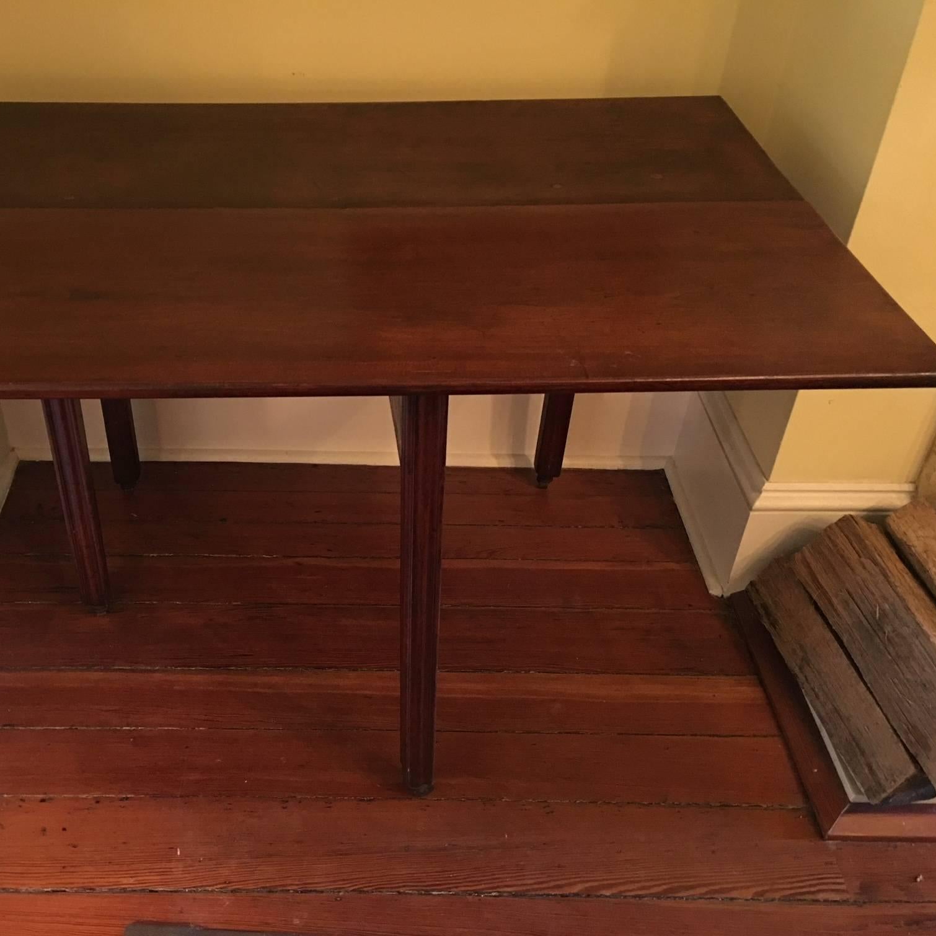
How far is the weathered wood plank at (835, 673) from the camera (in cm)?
158.6
